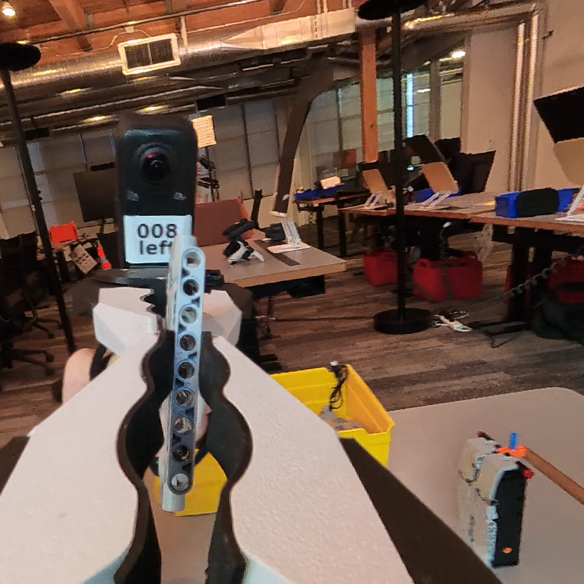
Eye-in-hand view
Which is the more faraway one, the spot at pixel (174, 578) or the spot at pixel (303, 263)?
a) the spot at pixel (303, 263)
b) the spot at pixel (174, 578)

a

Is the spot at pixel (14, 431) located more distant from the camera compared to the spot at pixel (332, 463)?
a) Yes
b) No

a

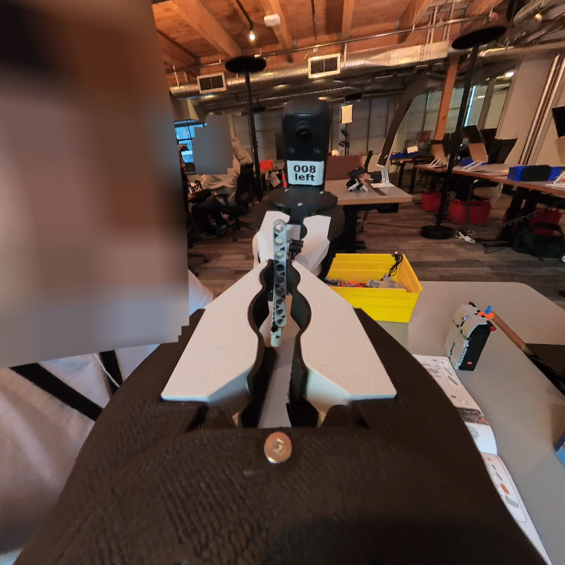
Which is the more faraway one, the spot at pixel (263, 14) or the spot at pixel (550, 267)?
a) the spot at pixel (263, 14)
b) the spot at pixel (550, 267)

a

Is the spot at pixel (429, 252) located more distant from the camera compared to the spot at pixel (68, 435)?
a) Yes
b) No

a

